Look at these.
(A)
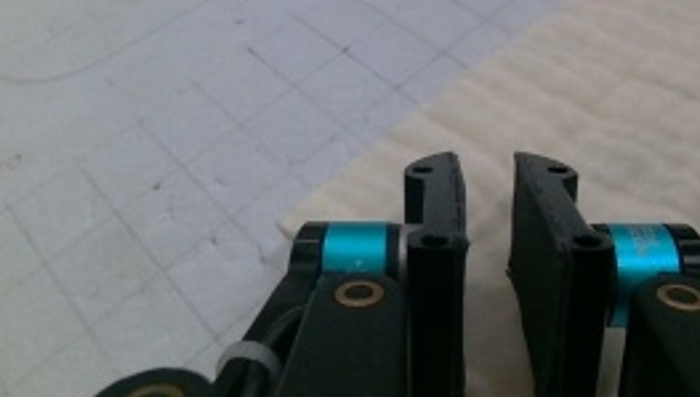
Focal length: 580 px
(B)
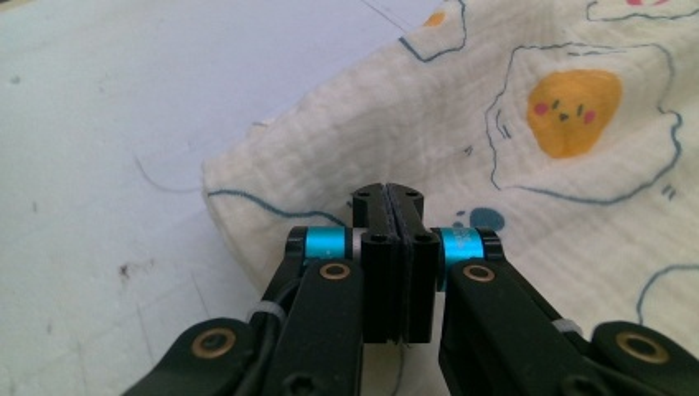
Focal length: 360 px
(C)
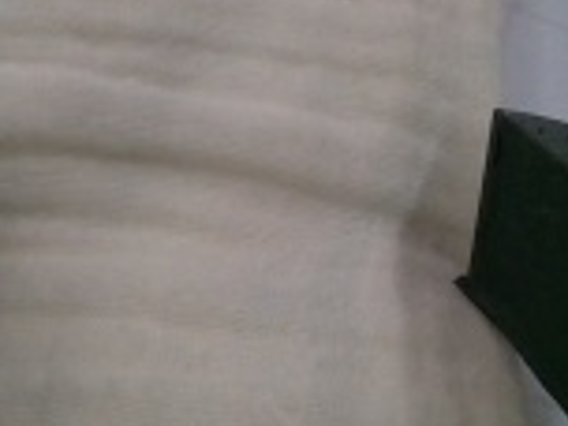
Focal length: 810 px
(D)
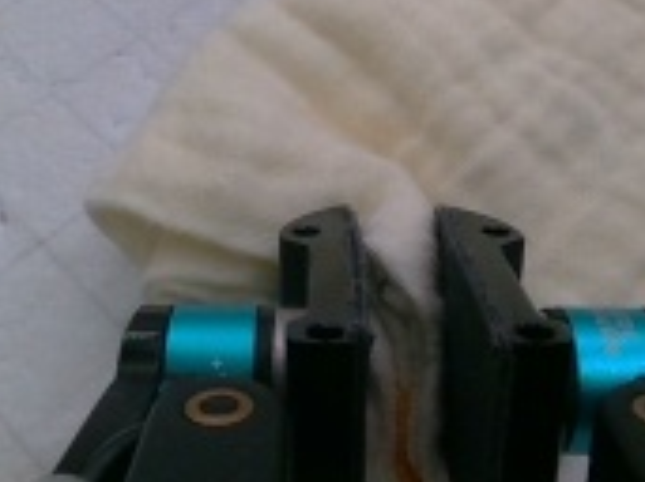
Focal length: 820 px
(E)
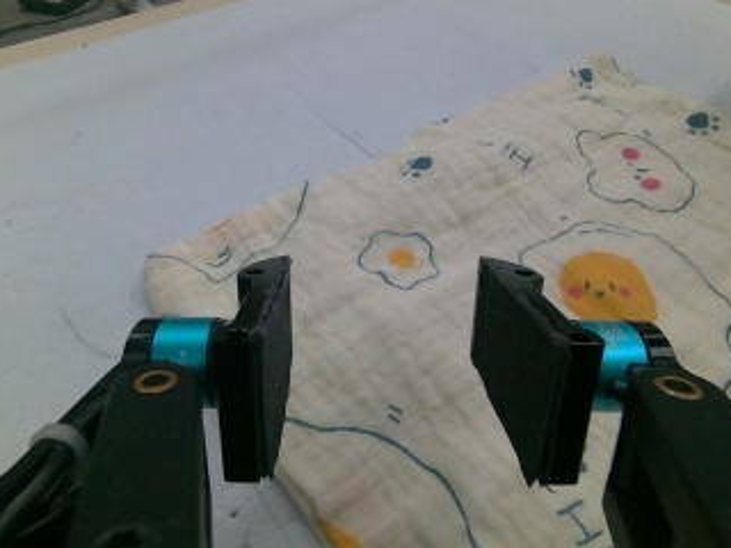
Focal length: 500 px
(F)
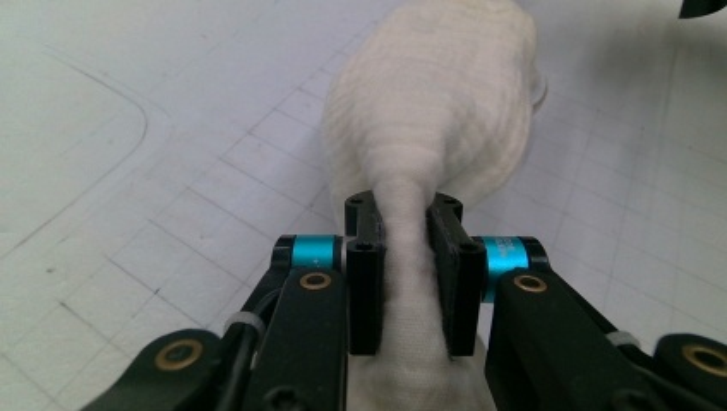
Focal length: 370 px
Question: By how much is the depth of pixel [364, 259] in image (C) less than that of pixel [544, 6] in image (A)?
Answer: 8.7 centimetres.

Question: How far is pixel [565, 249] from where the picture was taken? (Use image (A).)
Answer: ~7.3 centimetres.

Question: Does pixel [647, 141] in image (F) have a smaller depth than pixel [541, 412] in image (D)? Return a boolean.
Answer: False

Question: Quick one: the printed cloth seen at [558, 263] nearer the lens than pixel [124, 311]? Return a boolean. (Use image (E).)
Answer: False

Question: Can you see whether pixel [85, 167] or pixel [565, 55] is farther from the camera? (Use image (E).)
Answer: Pixel [565, 55].

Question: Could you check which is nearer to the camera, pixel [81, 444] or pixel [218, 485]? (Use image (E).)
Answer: Pixel [81, 444].

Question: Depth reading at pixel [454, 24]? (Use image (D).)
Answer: ~14.1 centimetres.

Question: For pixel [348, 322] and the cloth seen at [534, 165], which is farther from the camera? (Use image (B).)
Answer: The cloth seen at [534, 165].

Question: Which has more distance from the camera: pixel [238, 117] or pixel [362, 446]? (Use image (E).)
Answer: Pixel [238, 117].

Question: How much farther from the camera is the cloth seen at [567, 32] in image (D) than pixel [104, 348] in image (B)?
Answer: 2.8 centimetres.

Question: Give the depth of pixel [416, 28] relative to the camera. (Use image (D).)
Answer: ~13.9 centimetres.

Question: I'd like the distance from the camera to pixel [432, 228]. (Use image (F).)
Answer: ~9.3 centimetres.

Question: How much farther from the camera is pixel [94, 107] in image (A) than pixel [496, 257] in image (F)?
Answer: 10.5 centimetres.

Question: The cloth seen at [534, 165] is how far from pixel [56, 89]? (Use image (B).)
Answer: ~23.3 centimetres.

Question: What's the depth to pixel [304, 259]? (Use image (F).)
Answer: ~8.3 centimetres.

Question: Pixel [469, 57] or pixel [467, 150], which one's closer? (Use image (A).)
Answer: Pixel [467, 150].

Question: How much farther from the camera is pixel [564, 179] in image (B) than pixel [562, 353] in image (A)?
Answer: 3.7 centimetres.

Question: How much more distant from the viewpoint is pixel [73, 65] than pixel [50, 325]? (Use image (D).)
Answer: ~2.8 centimetres.

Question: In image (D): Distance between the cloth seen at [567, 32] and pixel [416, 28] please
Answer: ~2.6 centimetres.

